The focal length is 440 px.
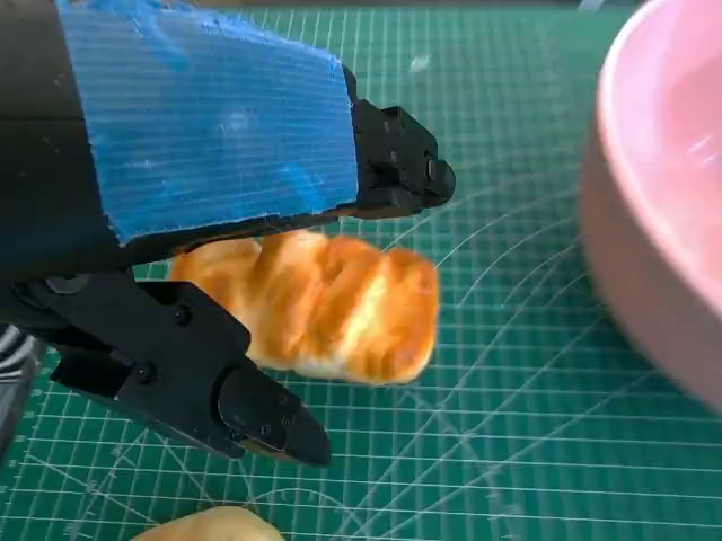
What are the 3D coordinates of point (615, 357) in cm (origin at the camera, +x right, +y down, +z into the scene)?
(11.3, 3.7, 19.4)

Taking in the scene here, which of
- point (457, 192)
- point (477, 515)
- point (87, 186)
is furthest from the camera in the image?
point (457, 192)

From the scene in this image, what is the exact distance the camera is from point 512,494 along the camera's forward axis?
17.2 cm

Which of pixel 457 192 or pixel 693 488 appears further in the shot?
pixel 457 192

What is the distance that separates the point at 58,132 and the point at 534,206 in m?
0.222

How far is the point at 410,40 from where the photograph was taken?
0.298m

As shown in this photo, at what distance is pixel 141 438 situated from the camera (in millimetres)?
188

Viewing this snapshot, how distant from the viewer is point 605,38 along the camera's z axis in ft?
0.939

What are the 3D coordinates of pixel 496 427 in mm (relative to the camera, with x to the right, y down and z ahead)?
(57, 64, 184)

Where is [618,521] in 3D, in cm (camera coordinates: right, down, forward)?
(9.8, 9.4, 16.6)

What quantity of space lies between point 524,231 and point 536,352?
6.4cm

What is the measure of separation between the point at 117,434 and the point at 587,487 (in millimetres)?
195

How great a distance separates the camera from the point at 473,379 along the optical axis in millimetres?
193

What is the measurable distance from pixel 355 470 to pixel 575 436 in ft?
0.299

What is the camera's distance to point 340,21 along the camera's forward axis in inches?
12.26

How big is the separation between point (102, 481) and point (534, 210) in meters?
0.237

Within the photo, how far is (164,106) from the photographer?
0.187 feet

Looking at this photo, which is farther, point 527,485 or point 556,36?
point 556,36

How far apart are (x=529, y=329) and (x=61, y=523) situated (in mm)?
212

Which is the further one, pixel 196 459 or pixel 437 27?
pixel 437 27

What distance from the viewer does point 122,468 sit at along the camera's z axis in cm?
18.3

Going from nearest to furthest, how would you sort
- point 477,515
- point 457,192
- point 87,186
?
point 87,186, point 477,515, point 457,192

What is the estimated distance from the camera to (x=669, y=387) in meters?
0.187
